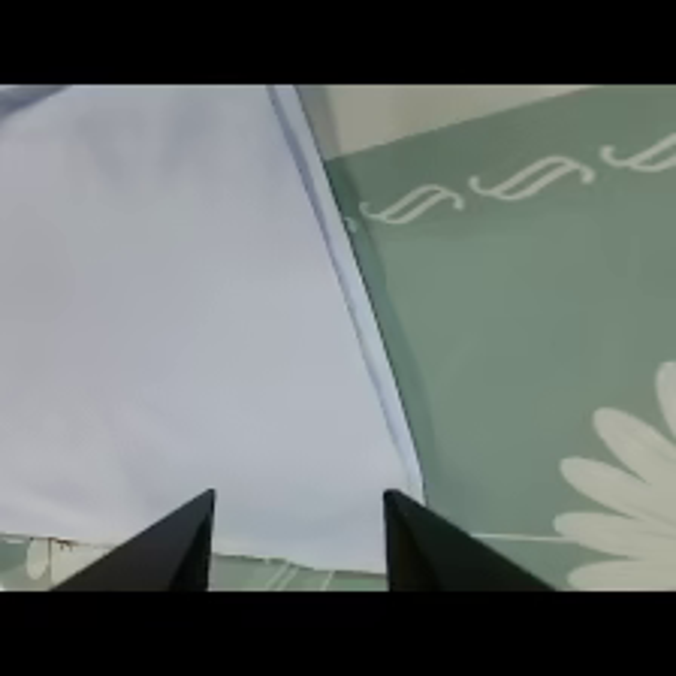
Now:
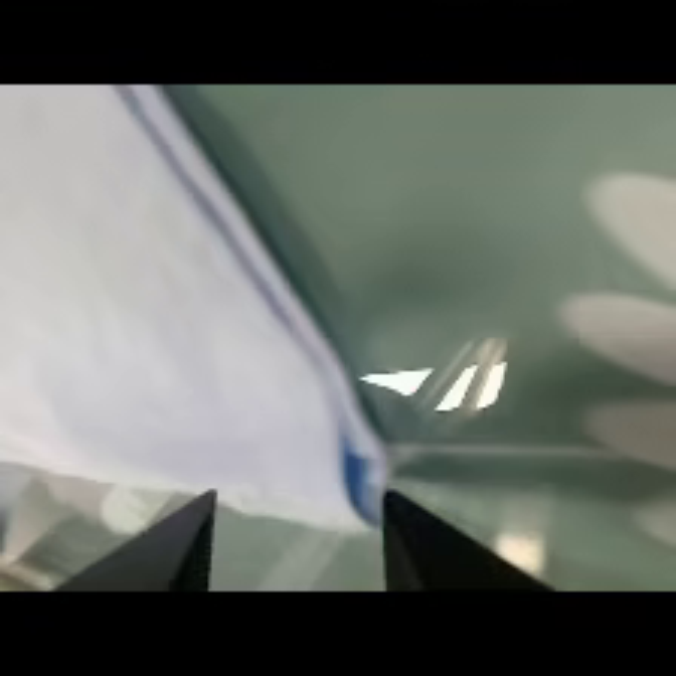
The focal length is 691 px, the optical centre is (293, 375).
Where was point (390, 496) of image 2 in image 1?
on the gripper
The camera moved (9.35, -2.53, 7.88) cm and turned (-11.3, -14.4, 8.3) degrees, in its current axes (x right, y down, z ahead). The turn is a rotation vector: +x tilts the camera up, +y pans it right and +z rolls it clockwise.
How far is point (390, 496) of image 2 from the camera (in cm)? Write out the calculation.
Same point in image 1: it moves with the camera, so can't triangulate
Estimated depth ≈ 18.8 cm
